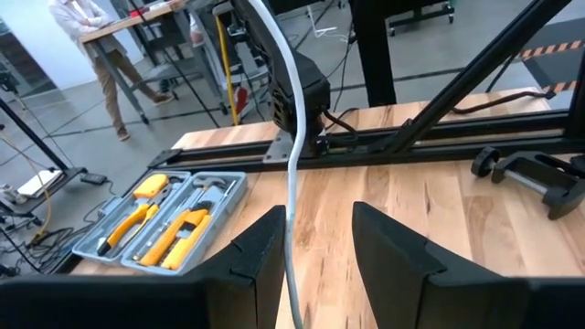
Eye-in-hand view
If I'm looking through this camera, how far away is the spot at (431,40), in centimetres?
272.4 cm.

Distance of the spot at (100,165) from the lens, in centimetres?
276.4 cm.

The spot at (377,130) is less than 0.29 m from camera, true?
Nope.

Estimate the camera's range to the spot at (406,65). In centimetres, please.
245.6 cm.

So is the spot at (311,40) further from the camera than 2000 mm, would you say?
Yep.

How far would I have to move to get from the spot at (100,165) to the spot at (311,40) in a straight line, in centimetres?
280.0 cm.

